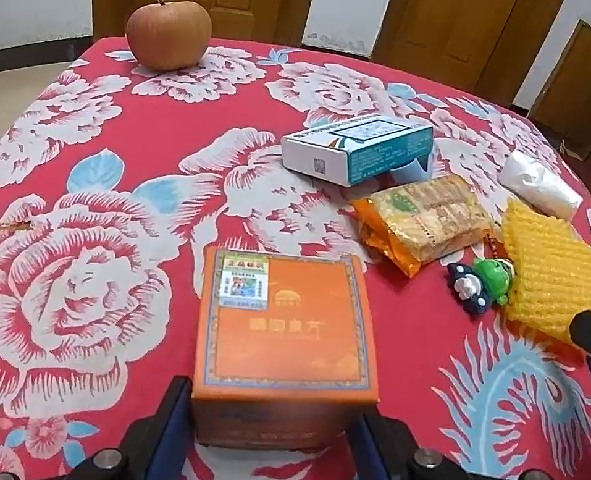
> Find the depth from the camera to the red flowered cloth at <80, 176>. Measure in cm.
It's roughly 18.2cm from the lens.
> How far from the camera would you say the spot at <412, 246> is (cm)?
That's 16.9cm.
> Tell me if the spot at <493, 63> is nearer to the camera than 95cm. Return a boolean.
false
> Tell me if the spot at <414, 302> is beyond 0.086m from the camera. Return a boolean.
true
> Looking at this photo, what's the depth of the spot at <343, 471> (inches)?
The spot at <343, 471> sits about 4.4in away.
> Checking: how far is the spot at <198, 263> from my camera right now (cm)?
Estimated at 15.9cm.
